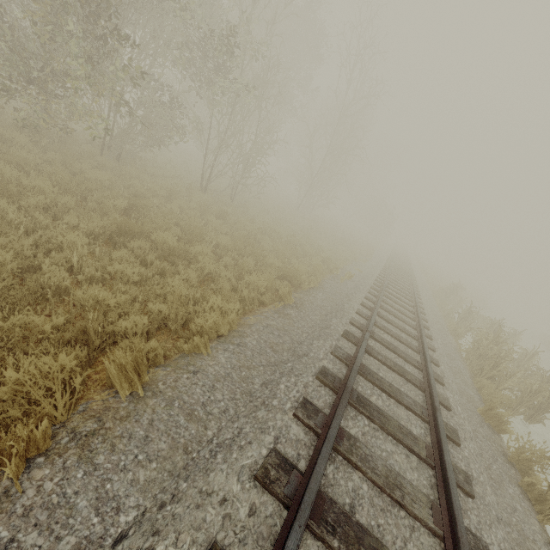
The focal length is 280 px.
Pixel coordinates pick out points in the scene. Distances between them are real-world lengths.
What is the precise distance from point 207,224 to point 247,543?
9.75 m

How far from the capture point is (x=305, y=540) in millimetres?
2336

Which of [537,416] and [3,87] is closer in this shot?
[3,87]

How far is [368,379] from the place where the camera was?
5.00m

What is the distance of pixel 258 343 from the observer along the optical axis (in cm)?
474

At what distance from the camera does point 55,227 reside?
5488mm

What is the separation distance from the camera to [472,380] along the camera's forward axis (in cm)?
830

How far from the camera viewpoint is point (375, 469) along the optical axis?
3.26m

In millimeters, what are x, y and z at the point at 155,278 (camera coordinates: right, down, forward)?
(-2467, 62, 5699)

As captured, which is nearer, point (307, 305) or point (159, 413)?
point (159, 413)

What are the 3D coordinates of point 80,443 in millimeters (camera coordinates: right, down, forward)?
(-1656, 1437, 2340)

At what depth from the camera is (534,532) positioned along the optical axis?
3893 millimetres

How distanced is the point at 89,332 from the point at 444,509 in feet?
15.8

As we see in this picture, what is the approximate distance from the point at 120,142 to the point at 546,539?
14.3 m

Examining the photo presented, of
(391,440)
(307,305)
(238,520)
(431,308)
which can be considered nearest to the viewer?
(238,520)

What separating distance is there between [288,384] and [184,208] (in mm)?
8365

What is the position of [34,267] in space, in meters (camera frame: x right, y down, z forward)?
(-3.85, -0.12, 4.40)

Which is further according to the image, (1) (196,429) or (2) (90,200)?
(2) (90,200)

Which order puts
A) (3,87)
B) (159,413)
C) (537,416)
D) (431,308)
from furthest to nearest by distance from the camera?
1. (431,308)
2. (537,416)
3. (3,87)
4. (159,413)

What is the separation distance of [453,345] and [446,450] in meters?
7.83

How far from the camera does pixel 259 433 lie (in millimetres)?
3039

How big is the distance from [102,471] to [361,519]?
2445 mm
